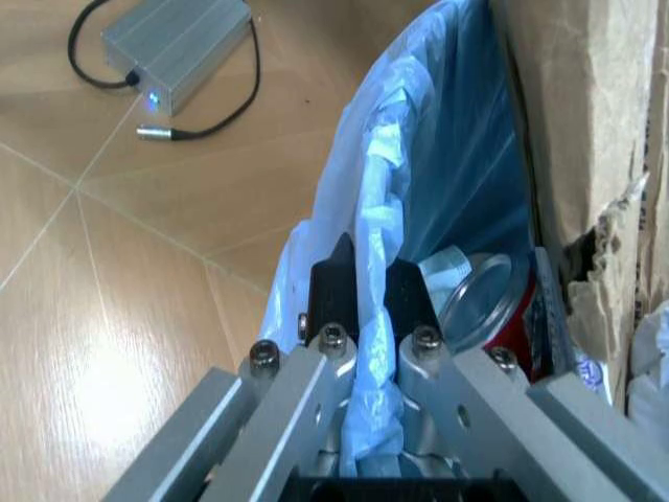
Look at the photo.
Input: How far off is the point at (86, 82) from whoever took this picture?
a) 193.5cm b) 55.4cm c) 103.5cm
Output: b
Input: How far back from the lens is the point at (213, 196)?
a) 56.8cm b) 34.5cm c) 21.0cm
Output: a
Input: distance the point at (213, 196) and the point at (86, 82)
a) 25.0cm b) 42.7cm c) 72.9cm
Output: a
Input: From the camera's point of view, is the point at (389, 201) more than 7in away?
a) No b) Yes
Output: a
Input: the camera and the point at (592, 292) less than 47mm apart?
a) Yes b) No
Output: b
